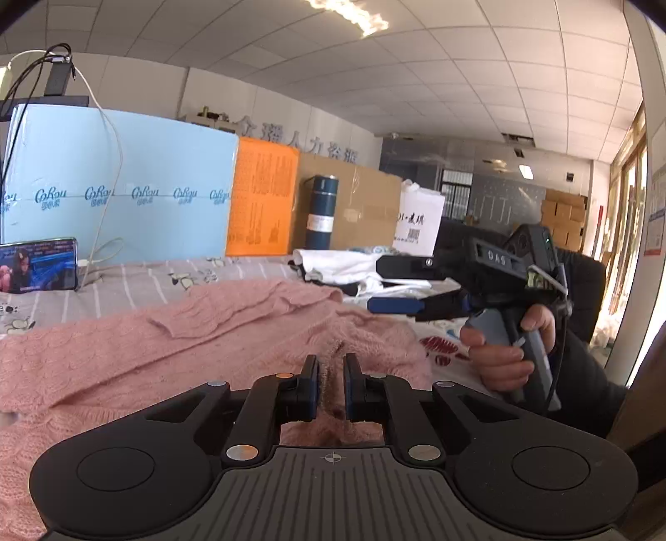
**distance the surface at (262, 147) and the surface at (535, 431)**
740 mm.

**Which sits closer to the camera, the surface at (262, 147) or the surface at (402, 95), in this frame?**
The surface at (262, 147).

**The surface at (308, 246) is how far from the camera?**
778 mm.

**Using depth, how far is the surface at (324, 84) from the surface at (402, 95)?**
1112 mm.

